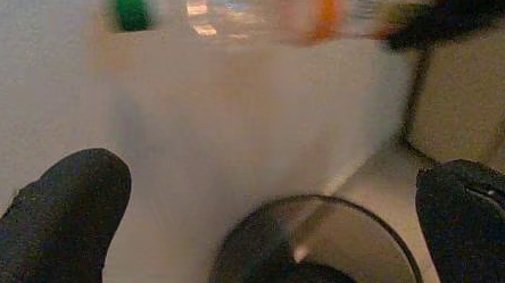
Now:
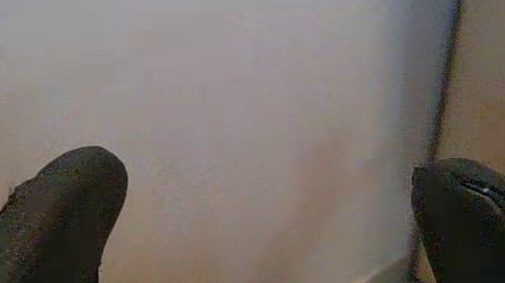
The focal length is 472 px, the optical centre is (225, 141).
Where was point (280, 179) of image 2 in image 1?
[303, 70]
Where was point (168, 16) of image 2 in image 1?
out of view
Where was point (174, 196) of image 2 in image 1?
[184, 119]
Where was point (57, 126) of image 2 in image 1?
[11, 58]
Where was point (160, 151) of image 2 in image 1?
[165, 65]
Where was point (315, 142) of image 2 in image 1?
hidden
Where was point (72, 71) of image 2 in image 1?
out of view
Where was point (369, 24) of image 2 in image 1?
out of view
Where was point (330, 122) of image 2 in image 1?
out of view
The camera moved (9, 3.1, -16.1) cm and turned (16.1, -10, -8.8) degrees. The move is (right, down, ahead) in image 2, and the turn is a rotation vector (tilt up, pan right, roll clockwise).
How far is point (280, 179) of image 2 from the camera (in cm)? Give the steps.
Same point in image 1: (303, 70)
Lens distortion: small
Without the rotation = (303, 70) rotated by (-16.1, 10, 8.8) degrees = (392, 223)
Shift in x = 392 − 280 = 112 px
Pixels from centre = 392 − 225 = 167 px
Depth = (focal length × move right − pixels from centre × move ahead) ÷ shift = (472 × 9 − 167 × (-16.1)) ÷ 112 = (4248 − (-2688.7)) ÷ 112 = 6936.7 ÷ 112 = 61.9 cm
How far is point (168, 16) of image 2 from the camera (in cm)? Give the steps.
Same point in image 1: out of view, so can't triangulate
Estimated depth ≈ 43.9 cm
